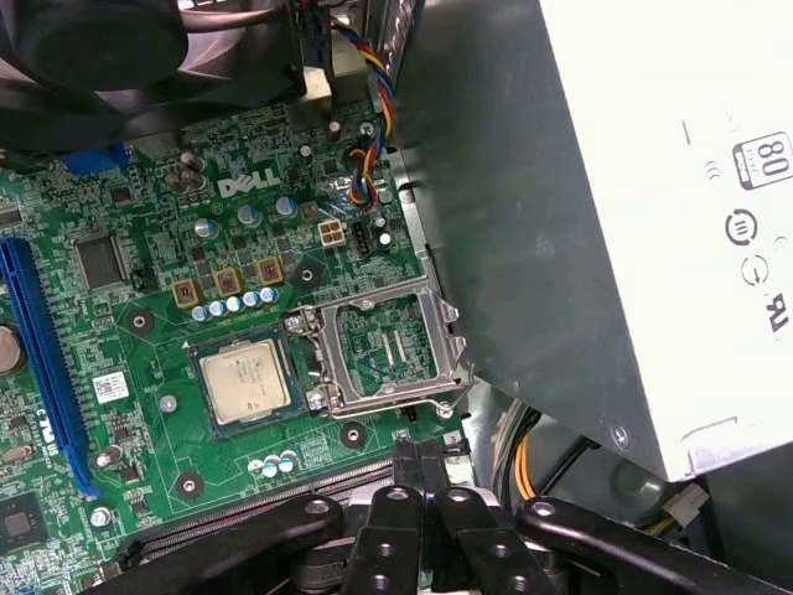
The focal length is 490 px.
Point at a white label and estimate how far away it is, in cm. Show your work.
Location: (112, 384)
Edge pixels: (96, 391), (126, 383)
Apparent size = sqrt((126 - 96)**2 + (391 - 383)**2) = 31 px
Physical size ~ 1.3 cm
Depth = focal length * physical size / apparent size = 490 * 1.3 / 31 = 20.5 cm
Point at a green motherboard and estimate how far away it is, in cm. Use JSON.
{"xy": [136, 253], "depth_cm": 21.2}
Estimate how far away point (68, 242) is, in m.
0.21
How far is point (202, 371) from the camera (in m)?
0.21
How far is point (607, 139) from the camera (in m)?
0.09
